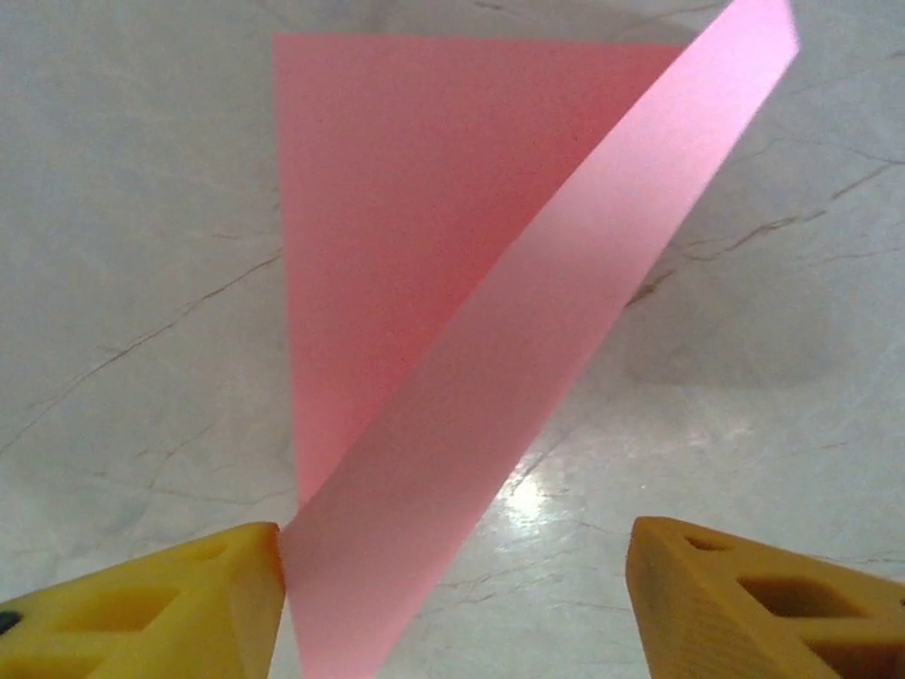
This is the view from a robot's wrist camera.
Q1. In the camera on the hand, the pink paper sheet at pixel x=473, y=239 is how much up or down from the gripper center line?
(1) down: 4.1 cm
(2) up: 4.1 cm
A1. (2)

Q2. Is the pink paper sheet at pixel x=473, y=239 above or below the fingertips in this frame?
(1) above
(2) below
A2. (1)

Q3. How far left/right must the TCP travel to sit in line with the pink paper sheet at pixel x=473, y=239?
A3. Right: 0.4 cm

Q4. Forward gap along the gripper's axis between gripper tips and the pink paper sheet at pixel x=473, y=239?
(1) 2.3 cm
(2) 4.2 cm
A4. (2)

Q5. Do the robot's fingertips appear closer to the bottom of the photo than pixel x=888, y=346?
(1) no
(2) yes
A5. (2)

